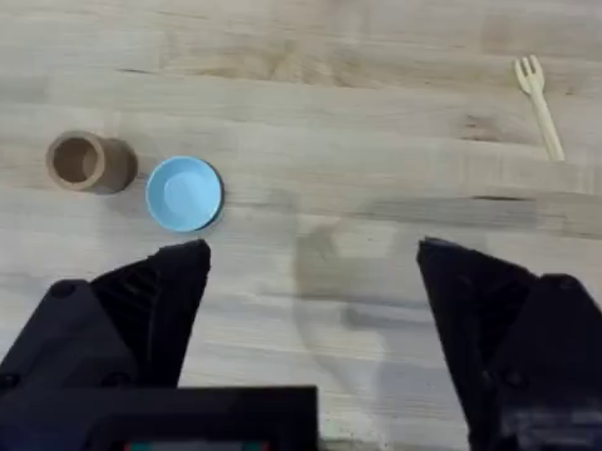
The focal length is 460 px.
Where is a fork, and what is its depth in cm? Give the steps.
Pixel: (539, 103)
Opposite edges: (523, 56), (562, 161)
Apparent size = sqrt((562 - 523)**2 + (161 - 56)**2) = 112 px
True size ~ 11.6 cm
Distance = focal length * true size / apparent size = 460 * 11.6 / 112 = 47.6 cm
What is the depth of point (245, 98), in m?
0.49
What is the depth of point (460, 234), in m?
0.47
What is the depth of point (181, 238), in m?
0.48
